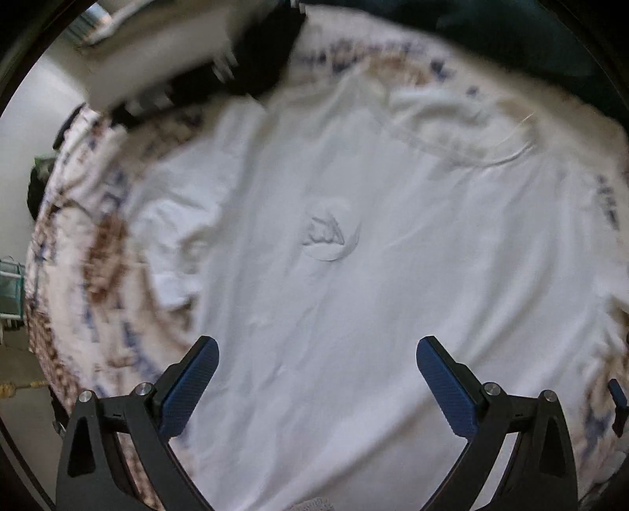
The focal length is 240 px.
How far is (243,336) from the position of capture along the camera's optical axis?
0.172m

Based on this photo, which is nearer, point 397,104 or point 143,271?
point 397,104

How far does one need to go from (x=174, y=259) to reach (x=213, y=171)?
3.59 inches

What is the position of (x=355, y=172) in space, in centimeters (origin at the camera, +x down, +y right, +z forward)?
(-7.2, 3.0, 17.2)

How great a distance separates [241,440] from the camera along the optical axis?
15.5 cm

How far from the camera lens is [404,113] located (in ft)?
0.548

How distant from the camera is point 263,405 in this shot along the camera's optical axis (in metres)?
0.158

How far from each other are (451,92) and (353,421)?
0.969ft

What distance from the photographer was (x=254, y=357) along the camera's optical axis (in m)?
0.168

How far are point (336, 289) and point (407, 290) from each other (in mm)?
49

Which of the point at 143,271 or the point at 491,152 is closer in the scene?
the point at 491,152

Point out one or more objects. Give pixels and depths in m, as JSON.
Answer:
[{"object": "plain white short-sleeved t-shirt", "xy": [354, 299], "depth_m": 0.159}]

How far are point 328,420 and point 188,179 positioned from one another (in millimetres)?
249

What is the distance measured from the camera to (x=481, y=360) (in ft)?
0.423

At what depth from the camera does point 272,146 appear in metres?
0.192

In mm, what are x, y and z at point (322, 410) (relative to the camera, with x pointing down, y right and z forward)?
(101, 4, 147)

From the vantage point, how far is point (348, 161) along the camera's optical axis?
0.572ft

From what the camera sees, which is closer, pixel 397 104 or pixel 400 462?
pixel 400 462
